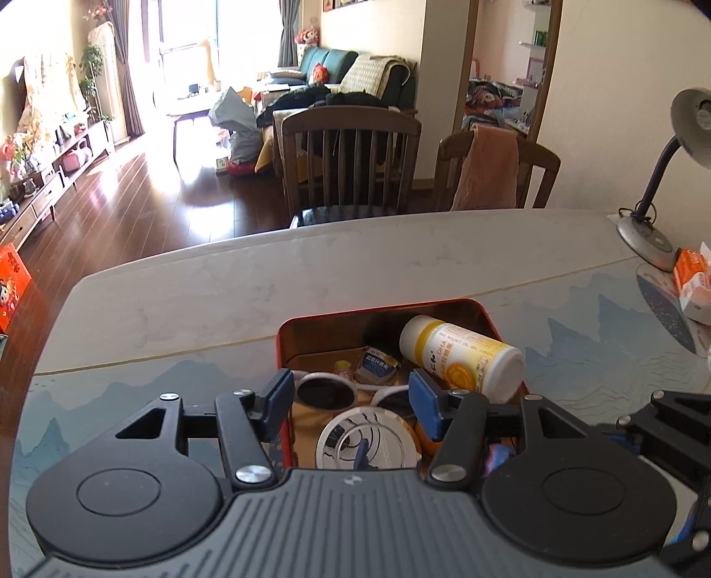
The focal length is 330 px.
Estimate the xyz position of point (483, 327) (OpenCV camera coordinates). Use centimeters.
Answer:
(11.7, 2.8, 27.9)

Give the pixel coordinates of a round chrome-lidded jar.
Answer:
(367, 438)

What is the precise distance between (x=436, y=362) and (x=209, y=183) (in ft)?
8.23

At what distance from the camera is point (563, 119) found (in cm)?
81.1

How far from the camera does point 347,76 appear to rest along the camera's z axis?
2.01 m

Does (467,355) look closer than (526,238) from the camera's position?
Yes

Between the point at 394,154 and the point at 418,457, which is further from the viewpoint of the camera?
the point at 394,154

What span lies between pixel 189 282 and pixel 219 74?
4524 millimetres

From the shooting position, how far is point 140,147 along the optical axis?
3084 millimetres

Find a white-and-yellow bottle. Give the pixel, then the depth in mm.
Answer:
[462,356], 227 mm

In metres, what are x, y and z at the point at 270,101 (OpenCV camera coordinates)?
(-0.568, -1.368, 2.006)

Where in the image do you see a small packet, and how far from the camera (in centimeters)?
(378, 367), 27.8 centimeters

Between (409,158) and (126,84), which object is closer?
(409,158)

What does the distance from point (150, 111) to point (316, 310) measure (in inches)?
186.88

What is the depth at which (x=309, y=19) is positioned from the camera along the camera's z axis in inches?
122.98

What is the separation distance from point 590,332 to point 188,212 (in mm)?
2229

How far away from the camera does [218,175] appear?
7.806 feet

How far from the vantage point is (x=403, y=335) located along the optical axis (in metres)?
0.28

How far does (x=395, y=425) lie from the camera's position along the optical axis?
22.2 cm

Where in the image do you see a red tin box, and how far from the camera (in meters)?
(488, 320), 0.271 meters

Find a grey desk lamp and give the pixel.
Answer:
(646, 240)

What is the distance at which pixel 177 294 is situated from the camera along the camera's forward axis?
0.36m
